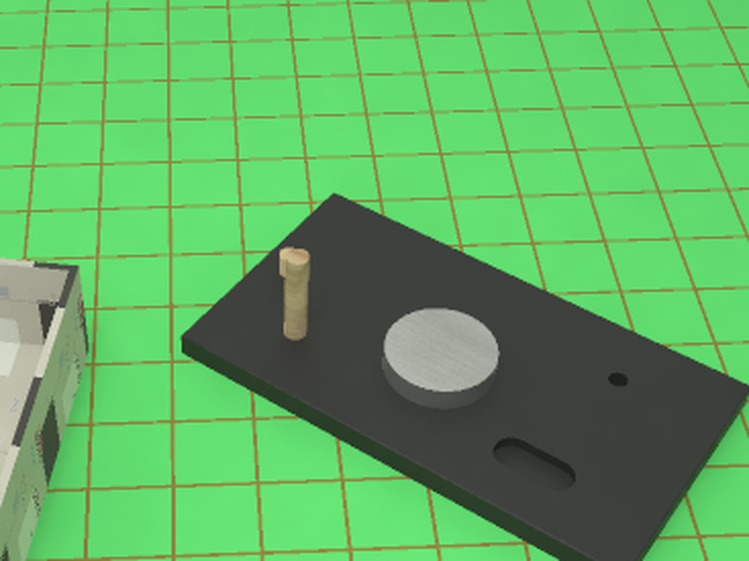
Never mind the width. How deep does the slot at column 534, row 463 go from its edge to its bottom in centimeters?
0.4
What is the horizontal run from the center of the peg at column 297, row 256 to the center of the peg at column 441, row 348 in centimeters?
4.8
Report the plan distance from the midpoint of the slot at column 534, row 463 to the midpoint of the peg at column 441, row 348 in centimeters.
4.7
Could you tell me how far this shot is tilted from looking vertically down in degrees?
46
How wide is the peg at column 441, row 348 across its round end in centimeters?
3.6
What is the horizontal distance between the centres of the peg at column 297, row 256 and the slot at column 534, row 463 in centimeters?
8.9
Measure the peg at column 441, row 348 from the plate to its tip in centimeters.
0.8
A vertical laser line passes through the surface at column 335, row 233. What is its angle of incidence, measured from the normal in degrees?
0
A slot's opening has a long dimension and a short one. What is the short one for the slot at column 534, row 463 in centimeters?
1.2
